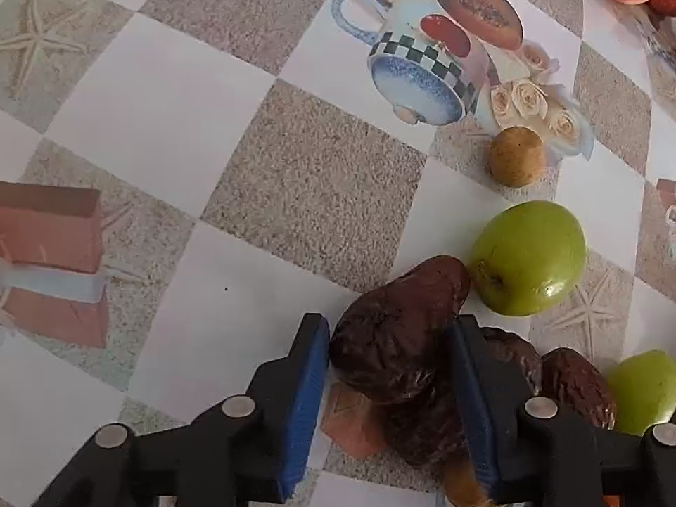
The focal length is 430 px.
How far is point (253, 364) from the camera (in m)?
0.122
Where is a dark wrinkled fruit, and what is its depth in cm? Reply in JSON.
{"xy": [385, 343], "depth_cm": 11.3}
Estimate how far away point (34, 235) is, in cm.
10.3
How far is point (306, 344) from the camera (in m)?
0.101
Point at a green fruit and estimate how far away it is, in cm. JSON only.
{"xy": [530, 254], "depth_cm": 13.2}
